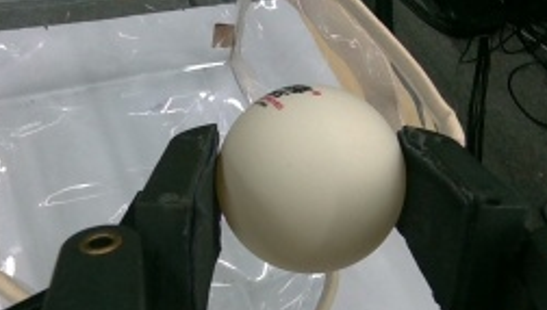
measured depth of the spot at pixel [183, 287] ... 2.8 in.
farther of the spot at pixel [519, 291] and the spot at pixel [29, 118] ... The spot at pixel [29, 118].
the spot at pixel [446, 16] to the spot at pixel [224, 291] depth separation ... 47.6 in.
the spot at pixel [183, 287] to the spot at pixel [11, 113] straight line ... 13.5 in.
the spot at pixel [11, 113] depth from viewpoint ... 14.0 in.
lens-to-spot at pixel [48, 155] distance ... 13.7 in.
